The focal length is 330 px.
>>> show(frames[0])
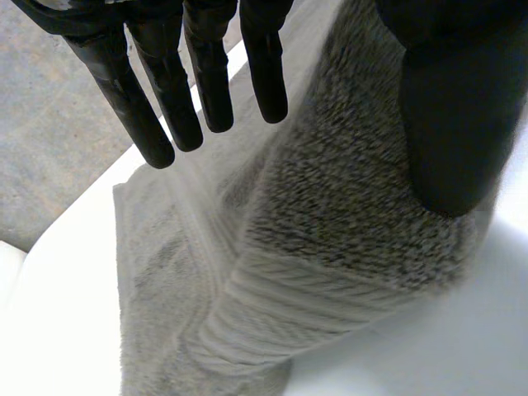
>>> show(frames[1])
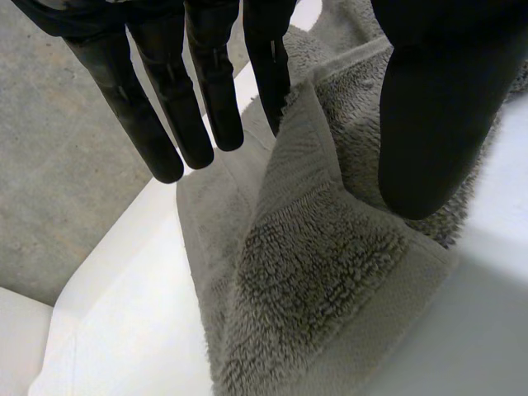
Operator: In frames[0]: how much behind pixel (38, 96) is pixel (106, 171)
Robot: 7.0cm more distance.
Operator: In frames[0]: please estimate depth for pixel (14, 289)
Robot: Depth: 44.3cm.
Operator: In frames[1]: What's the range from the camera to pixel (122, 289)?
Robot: 34.4cm from the camera.
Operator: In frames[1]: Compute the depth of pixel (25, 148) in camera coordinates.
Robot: 41.9cm or so.
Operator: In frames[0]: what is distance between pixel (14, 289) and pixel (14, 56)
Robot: That's roughly 31.6cm.
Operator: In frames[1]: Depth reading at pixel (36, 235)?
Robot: Looks like 45.1cm.
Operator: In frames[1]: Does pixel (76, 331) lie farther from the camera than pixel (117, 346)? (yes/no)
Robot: yes
